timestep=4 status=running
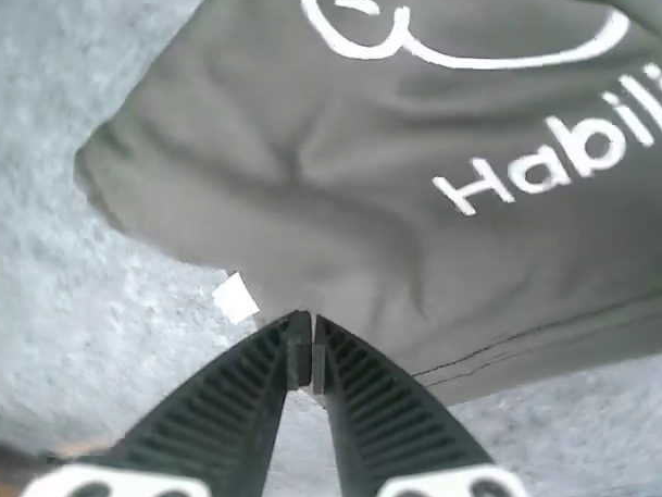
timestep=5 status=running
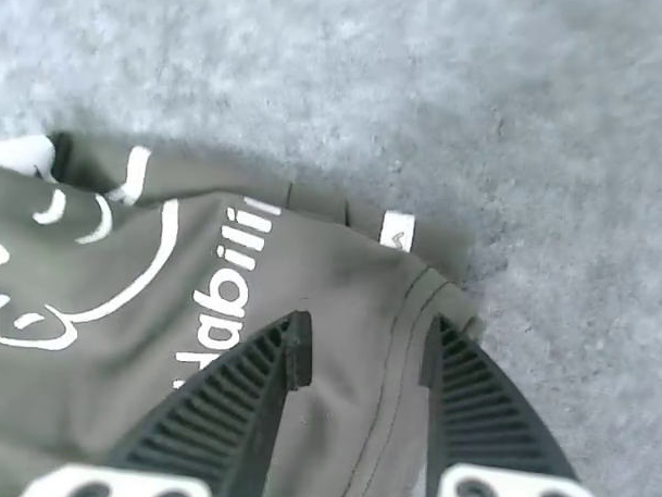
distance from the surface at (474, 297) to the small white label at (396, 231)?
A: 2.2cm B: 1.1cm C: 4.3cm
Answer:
C
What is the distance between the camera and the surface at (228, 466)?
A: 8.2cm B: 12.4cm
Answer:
A
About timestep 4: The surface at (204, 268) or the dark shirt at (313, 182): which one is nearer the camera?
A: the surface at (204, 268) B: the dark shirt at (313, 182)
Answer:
B
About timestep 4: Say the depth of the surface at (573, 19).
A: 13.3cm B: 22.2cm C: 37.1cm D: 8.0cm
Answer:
A
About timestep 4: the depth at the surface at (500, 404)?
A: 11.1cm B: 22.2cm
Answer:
B
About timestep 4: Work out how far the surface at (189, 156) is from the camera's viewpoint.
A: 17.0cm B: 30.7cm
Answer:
A
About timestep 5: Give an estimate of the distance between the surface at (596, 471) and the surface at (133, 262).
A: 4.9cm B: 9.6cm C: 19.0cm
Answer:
C
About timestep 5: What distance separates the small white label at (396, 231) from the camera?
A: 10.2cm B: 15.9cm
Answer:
B
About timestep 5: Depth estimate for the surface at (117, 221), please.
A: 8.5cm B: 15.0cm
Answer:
B
